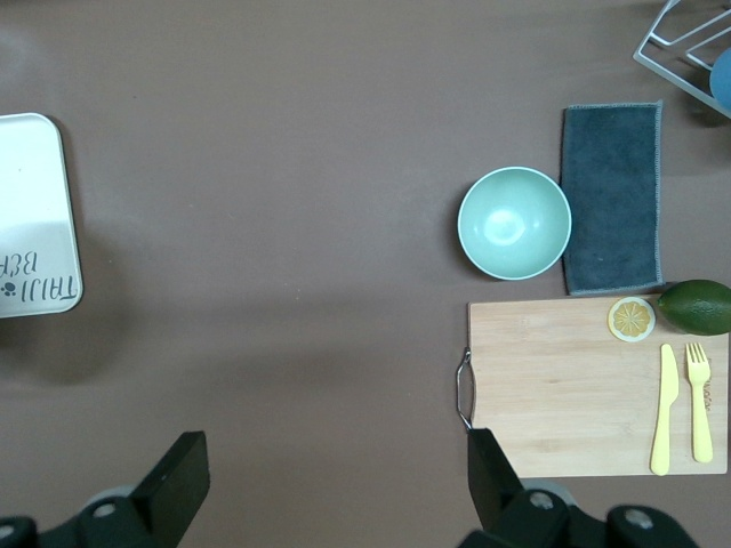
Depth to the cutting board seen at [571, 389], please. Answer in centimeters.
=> 57.5 cm.
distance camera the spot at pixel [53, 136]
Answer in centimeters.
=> 58.4 cm.
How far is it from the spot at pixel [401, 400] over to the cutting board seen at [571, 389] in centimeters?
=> 22.3 cm.
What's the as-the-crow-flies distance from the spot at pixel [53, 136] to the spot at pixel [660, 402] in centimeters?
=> 87.6 cm.
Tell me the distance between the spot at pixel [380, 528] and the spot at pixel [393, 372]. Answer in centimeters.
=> 22.0 cm.
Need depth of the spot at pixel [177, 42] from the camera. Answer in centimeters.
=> 57.4 cm.
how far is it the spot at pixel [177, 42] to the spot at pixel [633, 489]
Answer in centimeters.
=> 84.4 cm.
